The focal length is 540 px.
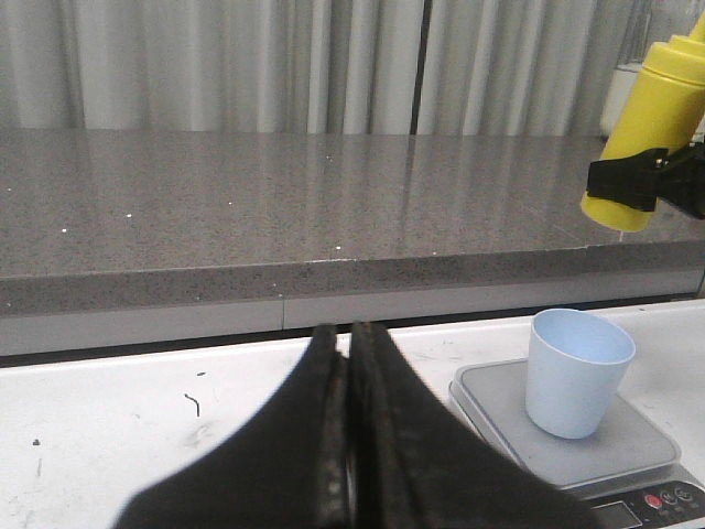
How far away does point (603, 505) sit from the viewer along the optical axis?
0.398 meters

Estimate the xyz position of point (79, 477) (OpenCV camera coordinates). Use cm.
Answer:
(-20.8, 18.1, 41.4)

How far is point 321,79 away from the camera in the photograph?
1142mm

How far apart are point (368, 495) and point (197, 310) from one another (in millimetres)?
513

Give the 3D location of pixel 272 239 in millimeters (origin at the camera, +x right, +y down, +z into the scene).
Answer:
(-93, 0, 620)

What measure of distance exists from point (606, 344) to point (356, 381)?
38.6 centimetres

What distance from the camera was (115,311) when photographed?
54.0 centimetres

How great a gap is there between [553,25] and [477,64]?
22.7cm

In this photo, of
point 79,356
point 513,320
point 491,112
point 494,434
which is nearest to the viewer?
point 494,434

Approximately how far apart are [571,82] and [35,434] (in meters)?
1.265

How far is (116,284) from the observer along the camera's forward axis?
527 millimetres

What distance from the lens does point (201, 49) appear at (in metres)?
1.054

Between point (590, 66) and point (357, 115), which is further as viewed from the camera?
point (590, 66)

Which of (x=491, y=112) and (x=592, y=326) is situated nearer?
(x=592, y=326)

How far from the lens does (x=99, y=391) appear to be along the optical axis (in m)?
0.504

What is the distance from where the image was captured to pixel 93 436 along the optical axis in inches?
17.82

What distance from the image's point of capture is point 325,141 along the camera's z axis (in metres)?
1.106

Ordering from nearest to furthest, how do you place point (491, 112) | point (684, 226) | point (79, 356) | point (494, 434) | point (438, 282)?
point (494, 434) → point (79, 356) → point (438, 282) → point (684, 226) → point (491, 112)

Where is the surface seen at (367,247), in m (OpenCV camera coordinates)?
(0.016, 0.008, 0.619)

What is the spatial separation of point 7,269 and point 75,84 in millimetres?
679

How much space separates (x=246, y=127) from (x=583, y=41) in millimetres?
792

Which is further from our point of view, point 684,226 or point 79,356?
point 684,226

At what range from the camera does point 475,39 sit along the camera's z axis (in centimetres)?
120.2
